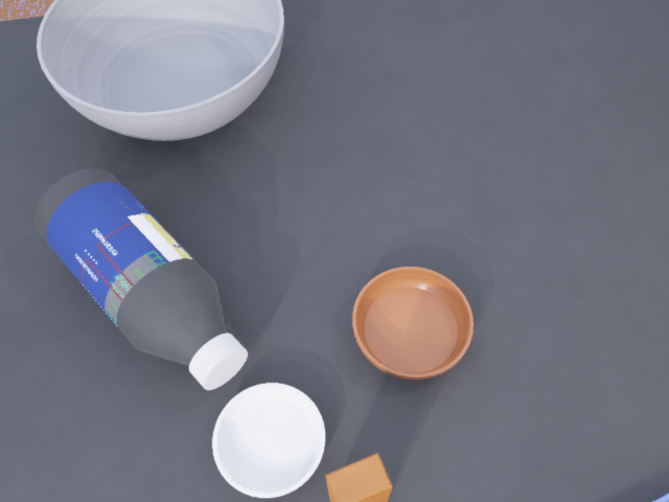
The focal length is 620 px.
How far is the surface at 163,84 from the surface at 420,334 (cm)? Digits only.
27.8
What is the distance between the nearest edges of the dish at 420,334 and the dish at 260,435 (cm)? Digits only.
4.0
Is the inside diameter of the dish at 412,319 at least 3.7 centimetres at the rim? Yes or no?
Yes.
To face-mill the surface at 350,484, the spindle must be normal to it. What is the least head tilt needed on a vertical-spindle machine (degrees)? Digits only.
0
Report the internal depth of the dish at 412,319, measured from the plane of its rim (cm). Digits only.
1.4
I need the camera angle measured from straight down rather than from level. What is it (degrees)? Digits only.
30
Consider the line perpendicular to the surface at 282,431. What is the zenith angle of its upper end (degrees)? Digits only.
0
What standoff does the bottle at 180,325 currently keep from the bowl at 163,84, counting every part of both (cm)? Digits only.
3.1
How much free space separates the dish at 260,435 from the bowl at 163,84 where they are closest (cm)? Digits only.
17.5
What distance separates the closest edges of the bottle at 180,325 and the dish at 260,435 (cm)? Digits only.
1.0
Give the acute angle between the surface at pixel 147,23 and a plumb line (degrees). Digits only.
39
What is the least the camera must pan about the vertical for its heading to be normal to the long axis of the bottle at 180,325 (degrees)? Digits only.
47
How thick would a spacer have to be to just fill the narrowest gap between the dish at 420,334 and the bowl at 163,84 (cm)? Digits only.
14.9
